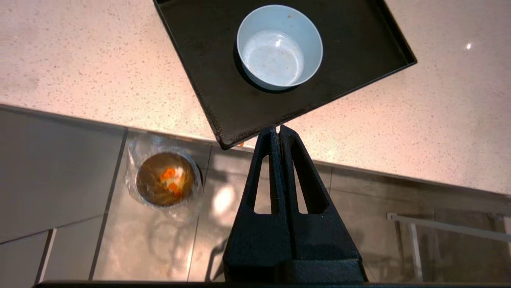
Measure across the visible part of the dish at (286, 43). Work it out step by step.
Real size ≈ 11.6 cm
Opposite edges: (240, 59), (318, 33)
Size in pixels = √((318 - 240)² + (59 - 33)²) = 82 px
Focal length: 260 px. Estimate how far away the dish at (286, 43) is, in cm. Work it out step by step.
Depth = focal length × real size / size in pixels = 260 × 11.6 / 82 = 36.8 cm
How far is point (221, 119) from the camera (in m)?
0.36
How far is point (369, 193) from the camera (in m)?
1.26
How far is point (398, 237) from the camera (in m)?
1.26
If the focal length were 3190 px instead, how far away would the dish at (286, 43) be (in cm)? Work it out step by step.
Depth = focal length × real size / size in pixels = 3190 × 11.6 / 82 = 451.3 cm
